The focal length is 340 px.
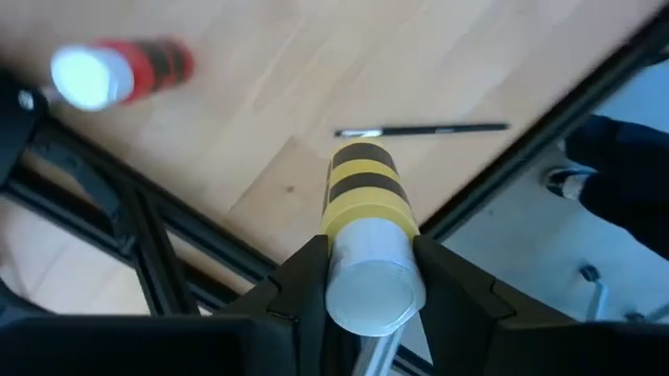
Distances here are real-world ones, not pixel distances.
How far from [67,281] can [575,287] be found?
1721mm

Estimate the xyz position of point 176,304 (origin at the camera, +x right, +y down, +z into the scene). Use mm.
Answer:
(-106, 74, 221)

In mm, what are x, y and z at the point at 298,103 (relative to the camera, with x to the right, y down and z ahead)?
(-30, -68, 262)

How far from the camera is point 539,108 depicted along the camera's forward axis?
271 millimetres

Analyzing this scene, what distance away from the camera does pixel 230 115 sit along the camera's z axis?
0.866ft

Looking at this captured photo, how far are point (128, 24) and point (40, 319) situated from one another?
26.5 centimetres

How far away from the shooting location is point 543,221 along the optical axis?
4.223ft

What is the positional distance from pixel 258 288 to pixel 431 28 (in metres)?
0.237

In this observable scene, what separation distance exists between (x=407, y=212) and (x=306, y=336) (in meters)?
0.058

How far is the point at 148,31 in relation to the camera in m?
0.238

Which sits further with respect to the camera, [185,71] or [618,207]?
[618,207]

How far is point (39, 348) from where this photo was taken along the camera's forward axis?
36mm

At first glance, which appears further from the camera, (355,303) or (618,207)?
(618,207)

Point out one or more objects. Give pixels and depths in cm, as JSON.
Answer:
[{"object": "brush", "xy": [420, 131], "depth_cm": 27.1}, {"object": "yellow bottle", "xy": [369, 224], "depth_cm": 10.3}]

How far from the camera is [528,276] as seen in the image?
139.6 cm

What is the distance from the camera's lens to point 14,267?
0.312 metres

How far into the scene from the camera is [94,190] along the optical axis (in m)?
0.249

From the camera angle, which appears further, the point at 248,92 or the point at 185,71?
the point at 248,92
